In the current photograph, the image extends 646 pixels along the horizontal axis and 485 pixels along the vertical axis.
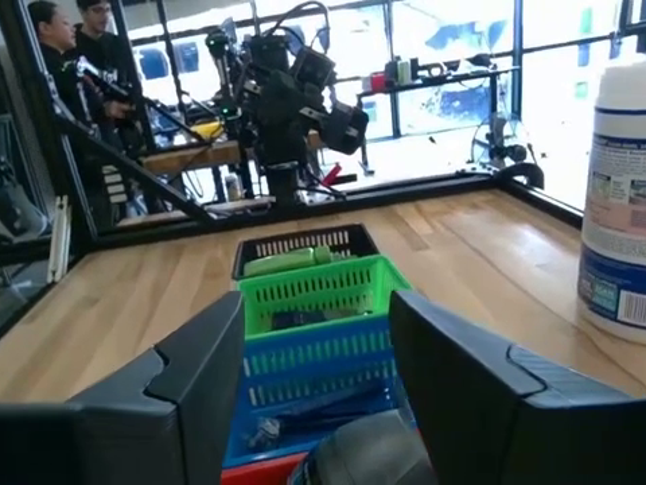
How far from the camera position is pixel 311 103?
594 mm

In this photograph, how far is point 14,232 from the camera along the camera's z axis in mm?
2299

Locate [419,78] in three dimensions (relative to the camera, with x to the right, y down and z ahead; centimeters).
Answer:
(87.0, -149.8, 409.0)

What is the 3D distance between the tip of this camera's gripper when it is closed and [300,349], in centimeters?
23.5

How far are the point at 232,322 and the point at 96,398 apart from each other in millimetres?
33

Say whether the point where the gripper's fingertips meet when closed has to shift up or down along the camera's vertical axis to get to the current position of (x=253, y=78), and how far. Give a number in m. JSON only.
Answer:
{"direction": "up", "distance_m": 0.241}

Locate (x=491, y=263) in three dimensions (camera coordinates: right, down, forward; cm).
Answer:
(19.5, 2.4, 52.9)

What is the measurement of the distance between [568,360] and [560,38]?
169.84 inches

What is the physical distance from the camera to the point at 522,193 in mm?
722

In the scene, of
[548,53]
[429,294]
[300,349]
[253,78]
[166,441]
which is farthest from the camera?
[548,53]

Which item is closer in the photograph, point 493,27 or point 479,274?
point 479,274

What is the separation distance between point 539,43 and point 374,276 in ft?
13.889

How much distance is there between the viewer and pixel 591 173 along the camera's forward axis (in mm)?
356

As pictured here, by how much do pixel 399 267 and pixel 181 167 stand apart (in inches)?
56.31

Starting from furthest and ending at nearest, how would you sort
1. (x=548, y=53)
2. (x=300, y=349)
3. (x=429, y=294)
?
(x=548, y=53)
(x=429, y=294)
(x=300, y=349)

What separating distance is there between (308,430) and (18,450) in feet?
1.000

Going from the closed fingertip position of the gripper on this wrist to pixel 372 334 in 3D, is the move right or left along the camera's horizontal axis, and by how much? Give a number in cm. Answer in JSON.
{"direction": "right", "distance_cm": 3.6}

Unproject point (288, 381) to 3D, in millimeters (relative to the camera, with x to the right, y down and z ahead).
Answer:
(-27, 108, 339)

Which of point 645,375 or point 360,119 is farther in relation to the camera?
point 360,119

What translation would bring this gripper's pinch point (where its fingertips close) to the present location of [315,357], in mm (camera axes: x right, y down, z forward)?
(-7, 70, 229)

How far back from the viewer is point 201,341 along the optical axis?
75 millimetres

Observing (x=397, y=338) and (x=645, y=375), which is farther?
(x=645, y=375)

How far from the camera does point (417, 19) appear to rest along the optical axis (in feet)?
12.850

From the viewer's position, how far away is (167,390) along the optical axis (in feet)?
0.193

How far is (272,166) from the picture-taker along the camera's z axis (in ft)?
2.408

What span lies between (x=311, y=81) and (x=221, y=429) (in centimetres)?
57.8

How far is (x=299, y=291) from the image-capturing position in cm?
44.0
